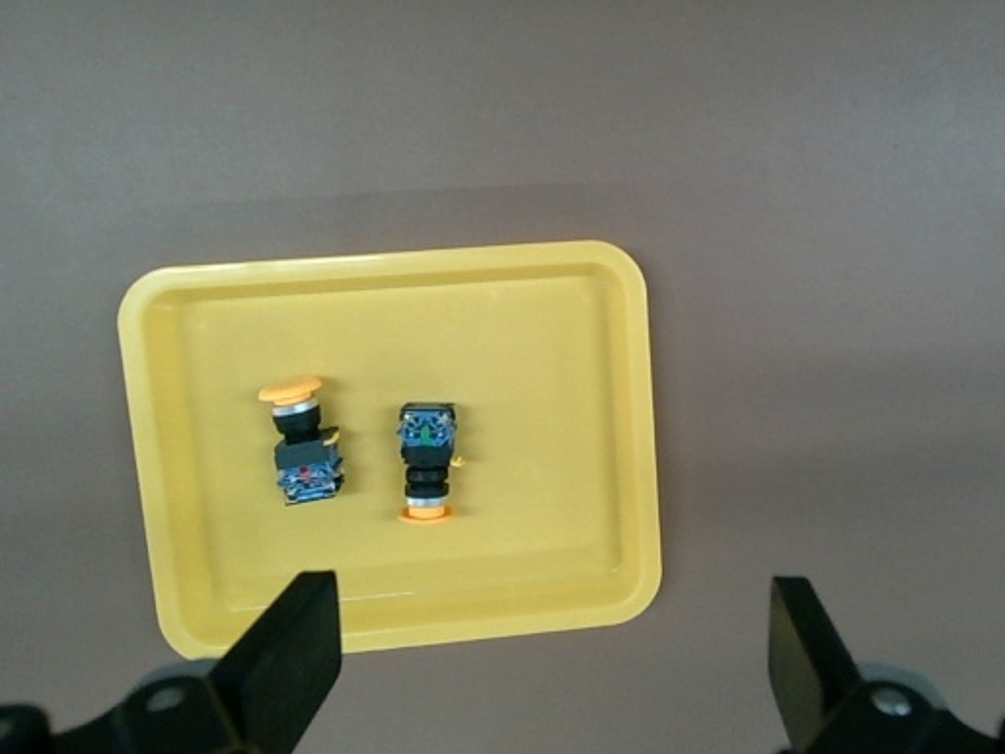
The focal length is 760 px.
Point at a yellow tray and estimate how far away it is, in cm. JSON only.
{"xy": [522, 334], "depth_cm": 51.8}
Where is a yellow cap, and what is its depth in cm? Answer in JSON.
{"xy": [289, 392], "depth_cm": 47.4}
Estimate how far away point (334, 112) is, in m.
0.492
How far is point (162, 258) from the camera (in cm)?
49.1
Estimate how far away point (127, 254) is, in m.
0.489
